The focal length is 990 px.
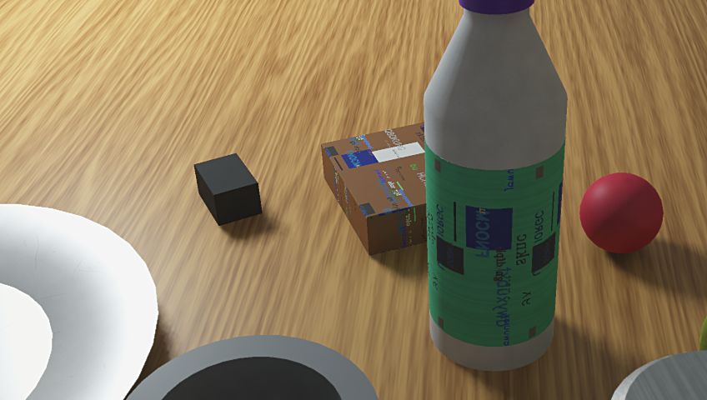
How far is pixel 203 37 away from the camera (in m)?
0.811

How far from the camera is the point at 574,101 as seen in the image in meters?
0.676

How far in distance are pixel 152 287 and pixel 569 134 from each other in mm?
292

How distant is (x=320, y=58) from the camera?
76.1 cm

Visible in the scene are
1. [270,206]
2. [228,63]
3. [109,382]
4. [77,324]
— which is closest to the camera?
[109,382]

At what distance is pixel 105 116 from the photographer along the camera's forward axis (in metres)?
0.702

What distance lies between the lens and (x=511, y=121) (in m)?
0.388

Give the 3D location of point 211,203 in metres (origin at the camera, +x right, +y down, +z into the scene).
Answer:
(-0.083, 0.002, 0.575)

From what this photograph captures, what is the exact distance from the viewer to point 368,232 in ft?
1.742

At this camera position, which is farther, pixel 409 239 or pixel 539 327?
pixel 409 239

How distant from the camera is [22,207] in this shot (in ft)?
1.879

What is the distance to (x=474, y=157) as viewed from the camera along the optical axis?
398 mm

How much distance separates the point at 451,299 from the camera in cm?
44.5

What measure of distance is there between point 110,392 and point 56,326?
0.076 metres

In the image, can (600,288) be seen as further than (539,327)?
Yes

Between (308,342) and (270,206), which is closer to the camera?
(308,342)

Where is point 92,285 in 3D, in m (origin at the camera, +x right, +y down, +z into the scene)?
(-0.136, 0.045, 0.514)

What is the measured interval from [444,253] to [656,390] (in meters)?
0.171

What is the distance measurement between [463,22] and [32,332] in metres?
0.267

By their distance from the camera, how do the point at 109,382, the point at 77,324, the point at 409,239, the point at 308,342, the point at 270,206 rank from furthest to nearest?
the point at 270,206 → the point at 409,239 → the point at 77,324 → the point at 109,382 → the point at 308,342

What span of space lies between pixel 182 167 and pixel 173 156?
1.8cm

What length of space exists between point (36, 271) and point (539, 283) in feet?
0.891

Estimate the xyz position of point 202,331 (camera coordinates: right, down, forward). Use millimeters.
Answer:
(-76, 66, 495)
